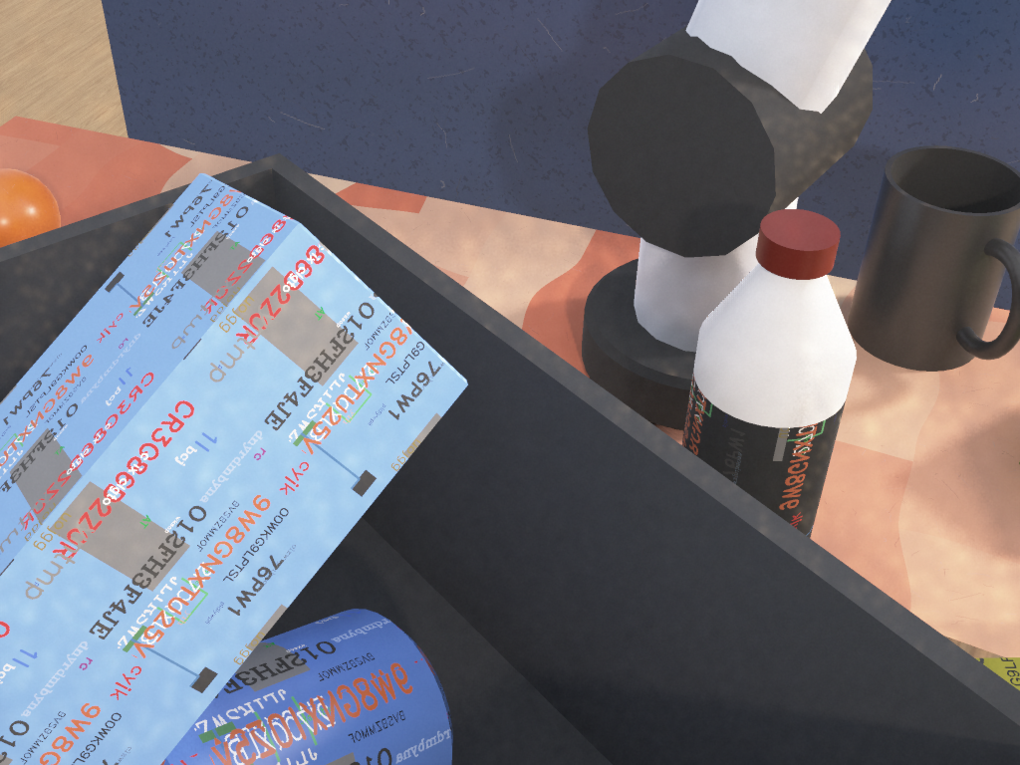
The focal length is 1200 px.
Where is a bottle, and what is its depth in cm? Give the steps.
Pixel: (775, 371)
Opposite edges: (697, 345), (849, 384)
Size in the image = √((849 − 697)² + (384 − 345)²) = 157 px
Actual size ≈ 6.1 cm
Depth = focal length × actual size / size in the image = 1200 × 6.1 / 157 = 46.6 cm
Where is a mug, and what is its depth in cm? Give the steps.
Pixel: (938, 260)
Opposite edges: (933, 145), (933, 371)
Size in the image = 371 − 145 = 226 px
Actual size ≈ 12.7 cm
Depth = focal length × actual size / size in the image = 1200 × 12.7 / 226 = 67.4 cm
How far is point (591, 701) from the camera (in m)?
0.47
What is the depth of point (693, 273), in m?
0.60
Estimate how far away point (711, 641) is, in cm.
38.8
